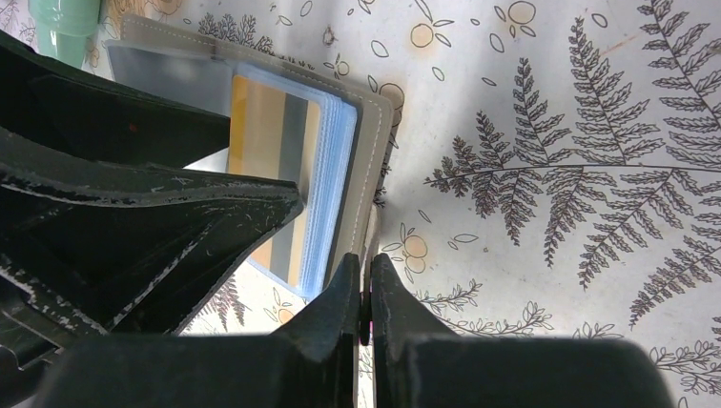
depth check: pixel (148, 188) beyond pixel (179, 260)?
nope
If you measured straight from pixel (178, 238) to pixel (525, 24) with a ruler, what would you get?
5.1 inches
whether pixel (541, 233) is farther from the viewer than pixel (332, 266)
nope
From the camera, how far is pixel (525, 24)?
I'd estimate 5.0 inches.
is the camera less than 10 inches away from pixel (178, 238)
yep
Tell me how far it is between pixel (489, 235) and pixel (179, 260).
4.2 inches or so.
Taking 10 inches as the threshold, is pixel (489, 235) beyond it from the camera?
nope
